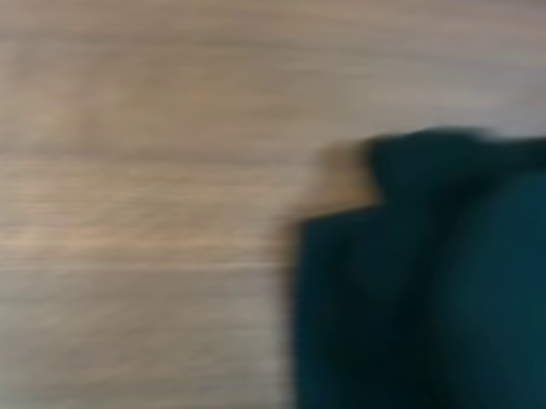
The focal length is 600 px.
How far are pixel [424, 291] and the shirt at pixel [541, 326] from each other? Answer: roughly 2.0 inches
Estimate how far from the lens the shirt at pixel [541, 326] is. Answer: roughly 10.9 inches
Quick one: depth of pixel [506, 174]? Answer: roughly 12.0 inches
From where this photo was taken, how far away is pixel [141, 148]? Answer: roughly 11.1 inches
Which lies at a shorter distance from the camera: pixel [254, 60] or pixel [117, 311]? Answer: pixel [117, 311]
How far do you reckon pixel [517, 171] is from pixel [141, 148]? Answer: roughly 7.1 inches
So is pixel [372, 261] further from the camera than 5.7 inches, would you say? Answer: yes
